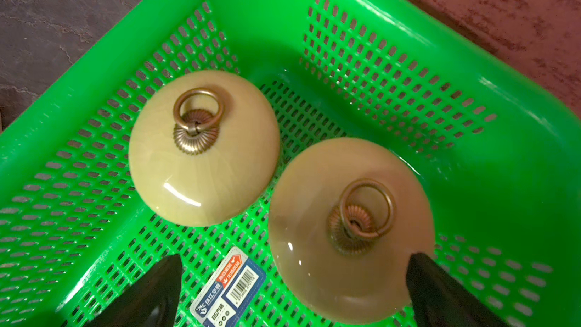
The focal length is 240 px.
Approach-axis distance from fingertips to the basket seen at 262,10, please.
About 14.3cm.

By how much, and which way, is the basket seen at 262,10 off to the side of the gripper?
Close to 2.3cm to the left.

